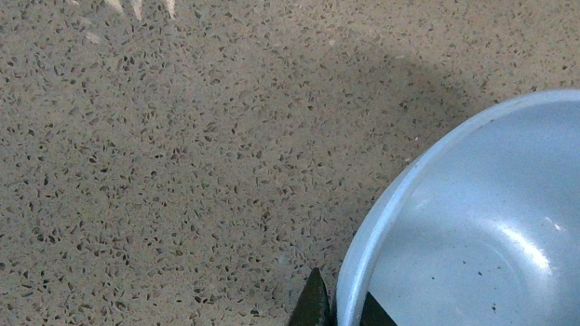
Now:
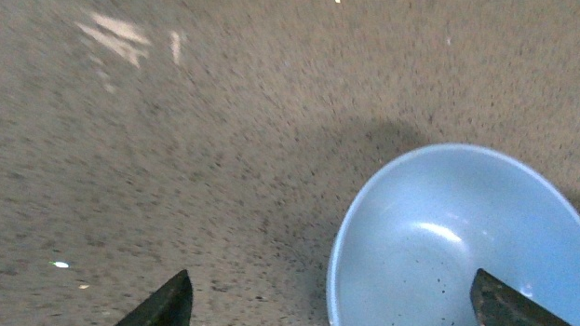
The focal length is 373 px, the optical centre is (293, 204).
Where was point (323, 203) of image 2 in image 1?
[341, 192]
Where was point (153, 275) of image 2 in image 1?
[119, 281]
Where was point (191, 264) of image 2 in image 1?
[168, 268]
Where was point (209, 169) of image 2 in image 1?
[196, 145]
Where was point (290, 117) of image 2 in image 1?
[303, 78]
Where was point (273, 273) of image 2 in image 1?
[273, 281]
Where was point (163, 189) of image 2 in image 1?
[134, 170]
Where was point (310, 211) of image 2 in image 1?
[324, 202]
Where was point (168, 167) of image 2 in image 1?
[142, 140]
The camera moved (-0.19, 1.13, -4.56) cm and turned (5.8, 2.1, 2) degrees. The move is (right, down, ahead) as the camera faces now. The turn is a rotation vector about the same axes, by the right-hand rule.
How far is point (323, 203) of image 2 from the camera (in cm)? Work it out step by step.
Match in image 1: (341, 192)
Lens distortion: small
With the camera's turn undone = (341, 192) rotated by (-5.8, -2.1, -2) degrees = (327, 228)
Parallax in y = 228 - 203 = 25 px
Pixels from centre = 228 - 204 = 24 px
Depth = (focal length · move down - pixels from centre · move ahead) / parallax = (373 · 1.13 - 24 · (-4.56)) / 25 = (421.49 - (-109.44)) / 25 = 530.93 / 25 = 21.2 cm
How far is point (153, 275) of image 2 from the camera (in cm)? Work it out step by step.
Match in image 1: (119, 281)
Lens distortion: small
With the camera's turn undone = (119, 281) rotated by (-5.8, -2.1, -2) degrees = (101, 330)
Parallax in y = 330 - 275 = 55 px
Pixels from centre = 330 - 204 = 126 px
Depth = (focal length · move down - pixels from centre · move ahead) / parallax = (373 · 1.13 - 126 · (-4.56)) / 55 = (421.49 - (-574.56)) / 55 = 996.05 / 55 = 18.1 cm
